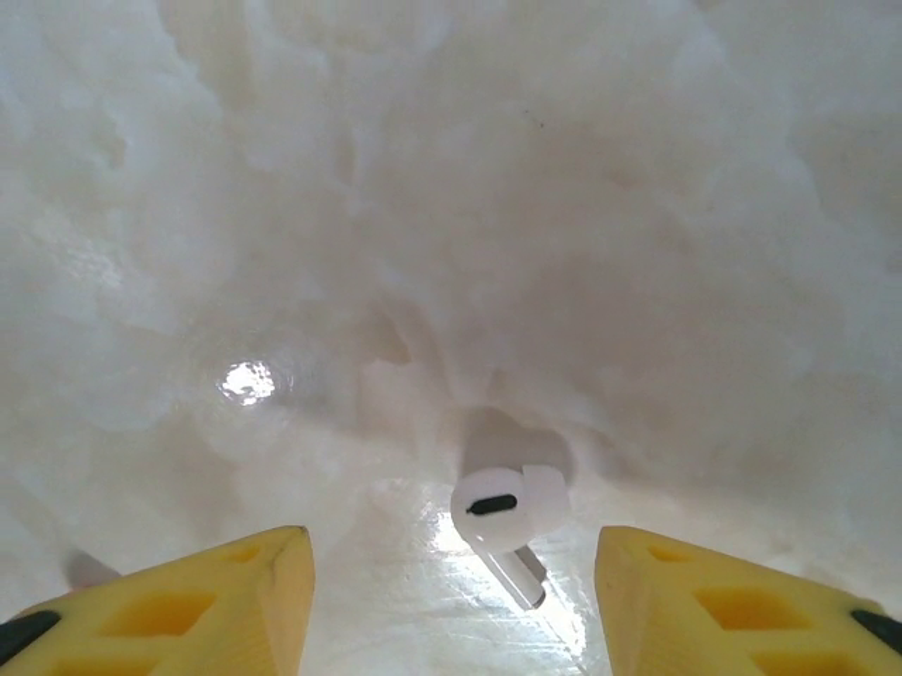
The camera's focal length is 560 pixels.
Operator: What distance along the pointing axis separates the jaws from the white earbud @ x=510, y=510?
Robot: 1.0 cm
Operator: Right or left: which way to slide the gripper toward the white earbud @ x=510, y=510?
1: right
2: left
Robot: 1
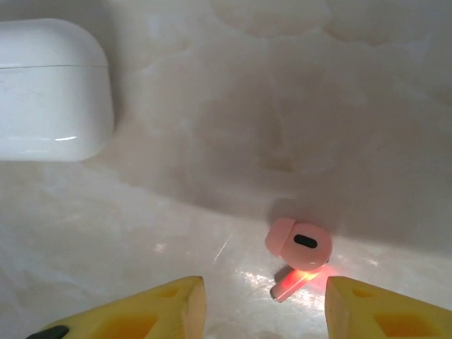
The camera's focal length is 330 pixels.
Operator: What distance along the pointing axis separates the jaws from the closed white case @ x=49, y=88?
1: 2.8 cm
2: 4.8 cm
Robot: 1
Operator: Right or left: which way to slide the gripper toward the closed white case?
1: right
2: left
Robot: 2
